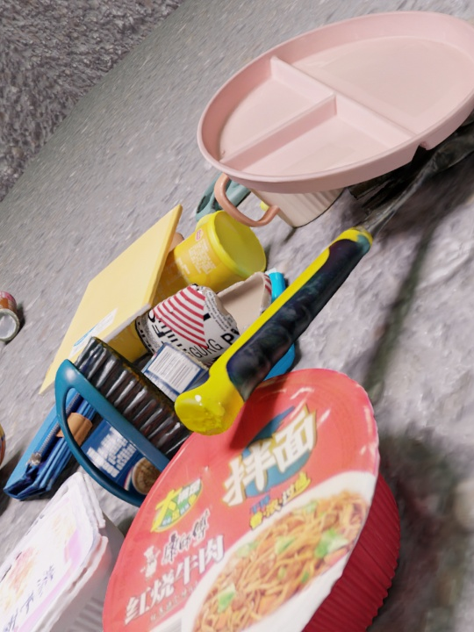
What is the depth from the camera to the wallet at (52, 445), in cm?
82.0
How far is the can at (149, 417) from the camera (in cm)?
60.6
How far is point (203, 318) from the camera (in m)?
0.64
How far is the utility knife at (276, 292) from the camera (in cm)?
65.6
